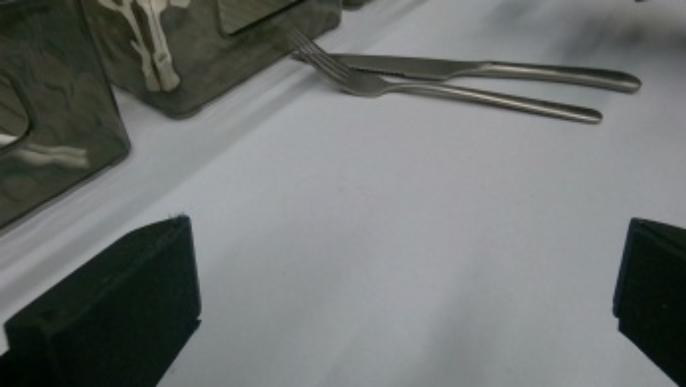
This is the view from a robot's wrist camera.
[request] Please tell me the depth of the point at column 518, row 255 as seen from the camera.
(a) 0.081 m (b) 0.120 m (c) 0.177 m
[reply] (c)
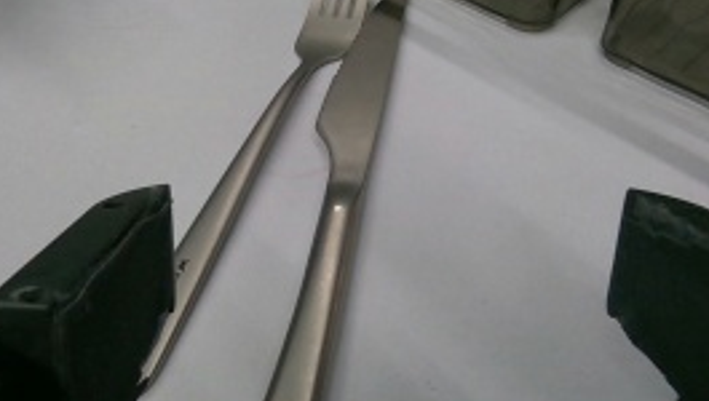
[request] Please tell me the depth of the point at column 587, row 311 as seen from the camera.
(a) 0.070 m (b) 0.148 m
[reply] (b)
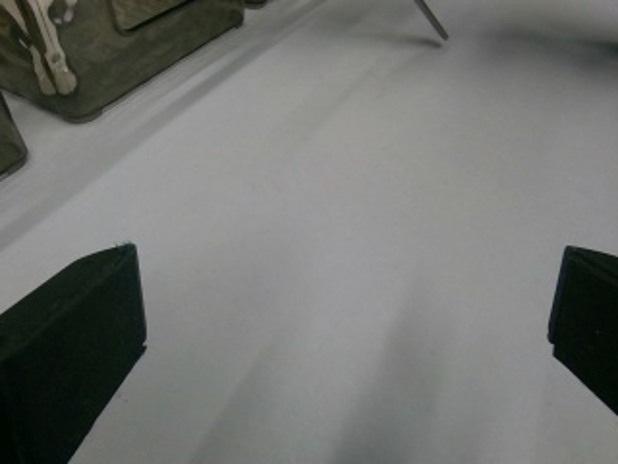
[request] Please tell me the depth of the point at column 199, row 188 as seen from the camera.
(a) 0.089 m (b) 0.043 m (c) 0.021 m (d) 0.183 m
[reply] (d)
